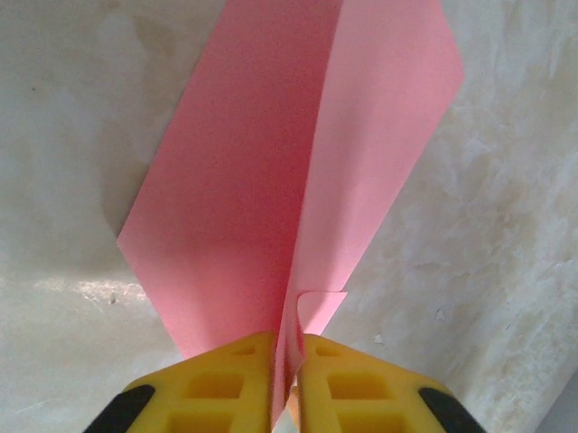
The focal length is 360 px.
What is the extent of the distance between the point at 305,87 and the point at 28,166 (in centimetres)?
7.5

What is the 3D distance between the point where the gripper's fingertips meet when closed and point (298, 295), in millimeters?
46

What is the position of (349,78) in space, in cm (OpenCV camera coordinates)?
(2.1, -4.5, 11.2)

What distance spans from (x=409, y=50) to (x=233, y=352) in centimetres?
11.2

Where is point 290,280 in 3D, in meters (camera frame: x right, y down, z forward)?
(0.003, 0.022, 0.127)

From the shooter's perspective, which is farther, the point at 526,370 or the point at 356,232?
the point at 526,370

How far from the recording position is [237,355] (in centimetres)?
7.6

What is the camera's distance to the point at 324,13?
0.330 ft

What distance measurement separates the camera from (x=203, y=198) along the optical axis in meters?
0.103

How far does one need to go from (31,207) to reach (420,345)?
8.39 inches

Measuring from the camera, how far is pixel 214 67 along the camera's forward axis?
0.092 meters

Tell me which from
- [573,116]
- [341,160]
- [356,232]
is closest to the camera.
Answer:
[341,160]

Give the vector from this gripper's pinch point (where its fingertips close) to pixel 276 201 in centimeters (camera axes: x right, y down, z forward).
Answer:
(-0.3, -4.0, 2.1)

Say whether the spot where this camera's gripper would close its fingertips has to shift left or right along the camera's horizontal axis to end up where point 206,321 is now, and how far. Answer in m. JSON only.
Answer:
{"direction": "left", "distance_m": 0.027}

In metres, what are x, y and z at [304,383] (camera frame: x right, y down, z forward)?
(0.004, 0.030, 0.065)

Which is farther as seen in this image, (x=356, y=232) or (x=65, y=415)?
(x=356, y=232)

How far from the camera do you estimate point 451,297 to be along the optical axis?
21.4 centimetres

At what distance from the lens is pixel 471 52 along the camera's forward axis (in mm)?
143

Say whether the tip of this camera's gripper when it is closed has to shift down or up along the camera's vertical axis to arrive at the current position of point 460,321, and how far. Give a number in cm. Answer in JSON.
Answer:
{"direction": "down", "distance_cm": 3.4}

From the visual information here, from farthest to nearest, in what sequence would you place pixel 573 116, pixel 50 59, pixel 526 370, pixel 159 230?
pixel 526 370
pixel 573 116
pixel 159 230
pixel 50 59

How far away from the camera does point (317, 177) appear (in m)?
0.120

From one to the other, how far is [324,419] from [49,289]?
81mm

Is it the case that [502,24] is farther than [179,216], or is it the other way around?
[502,24]

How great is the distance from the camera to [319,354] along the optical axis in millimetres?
78

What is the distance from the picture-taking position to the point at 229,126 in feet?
0.323

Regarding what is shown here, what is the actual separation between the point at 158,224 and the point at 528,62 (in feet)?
0.590

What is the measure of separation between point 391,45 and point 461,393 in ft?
0.947
